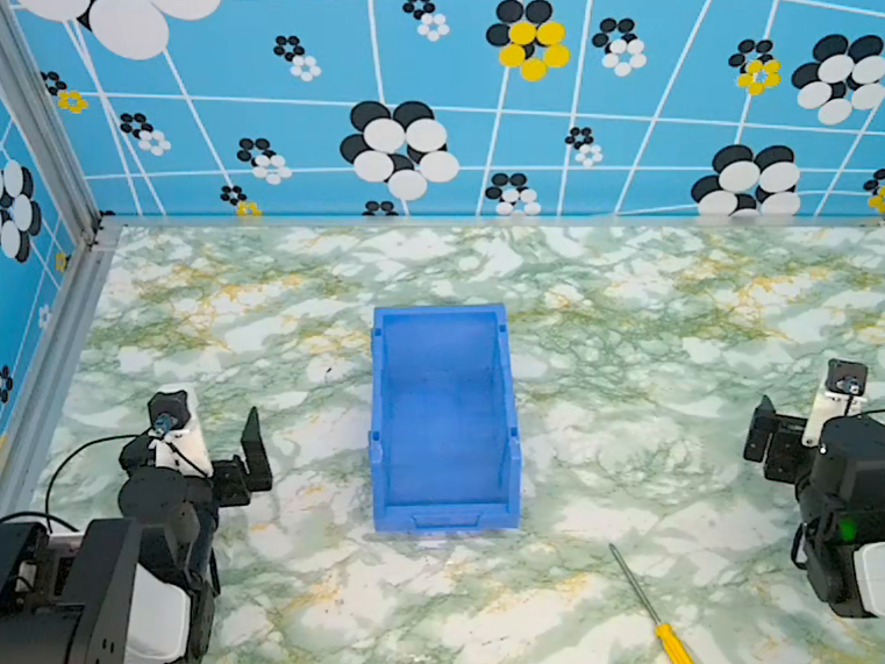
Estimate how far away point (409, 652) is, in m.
0.851
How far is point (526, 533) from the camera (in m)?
0.929
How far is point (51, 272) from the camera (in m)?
1.188
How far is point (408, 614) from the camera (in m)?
0.878
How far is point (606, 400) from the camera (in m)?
1.040
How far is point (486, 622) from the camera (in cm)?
87.4
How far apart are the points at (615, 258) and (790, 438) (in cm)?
39.8
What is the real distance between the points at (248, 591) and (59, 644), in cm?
44.6
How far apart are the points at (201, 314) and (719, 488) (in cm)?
67.8
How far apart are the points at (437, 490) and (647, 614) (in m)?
0.258
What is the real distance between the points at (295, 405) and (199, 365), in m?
0.140
